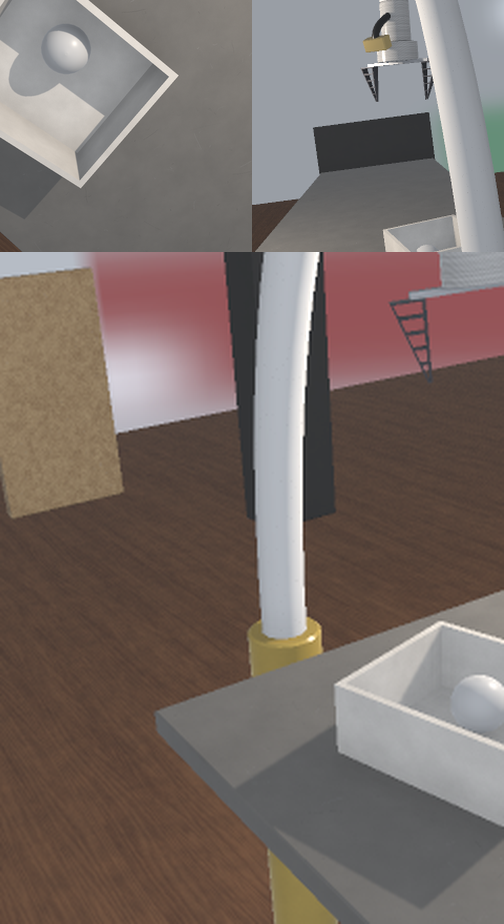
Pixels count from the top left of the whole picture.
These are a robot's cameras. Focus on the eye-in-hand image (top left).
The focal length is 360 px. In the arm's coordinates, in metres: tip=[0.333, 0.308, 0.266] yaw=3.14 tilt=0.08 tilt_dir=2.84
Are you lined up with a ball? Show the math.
Ball: at (66, 48)
Spot straight below the gripper: (75, 47)
Error right in the picture ≈ -0.011 m
Error up in the picture ≈ -0.001 m
Picture right, in the arm's axes = (cos(yaw), sin(yaw)) = (cos(3.14), sin(3.14)) = (-1.000, 0.002)
Picture up, in the arm's axes = (-sin(yaw), cos(yaw)) = (-0.002, -1.000)
Move = error right * picture right + error up * picture up = -0.011 * (-1.000, 0.002) + (-0.001) * (-0.002, -1.000) = (0.011, 0.001) m
Goal = tip + move = (0.333, 0.308) + (0.011, 0.001) = (0.344, 0.309) m
Length of the move = sqrt(0.011^2 + 0.001^2) = 0.011 m
Lined up (within 0.02 m)? 0.011 < 0.02, so yes
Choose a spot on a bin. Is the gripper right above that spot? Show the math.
Bin: at (48, 99)
Spot straight below the gripper: (75, 47)
Error right in the picture ≈ -0.038 m
Error up in the picture ≈ -0.074 m
Picture right, in the arm's axes = (cos(yaw), sin(yaw)) = (cos(3.14), sin(3.14)) = (-1.000, 0.002)
Picture up, in the arm's axes = (-sin(yaw), cos(yaw)) = (-0.002, -1.000)
Move = error right * picture right + error up * picture up = -0.038 * (-1.000, 0.002) + (-0.074) * (-0.002, -1.000) = (0.038, 0.074) m
Goal = tip + move = (0.333, 0.308) + (0.038, 0.074) = (0.371, 0.382) m
Length of the move = sqrt(0.038^2 + 0.074^2) = 0.083 m
Lined up (within 0.02 m)? 0.083 >= 0.02, so no
